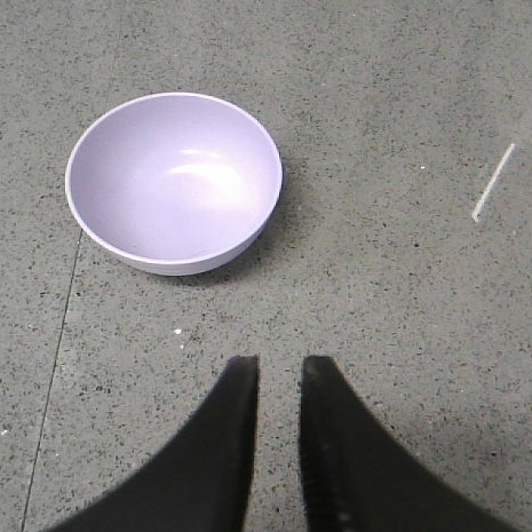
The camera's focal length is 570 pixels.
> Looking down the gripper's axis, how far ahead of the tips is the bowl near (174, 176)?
29.7 centimetres.
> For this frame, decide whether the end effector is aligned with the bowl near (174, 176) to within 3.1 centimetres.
No.
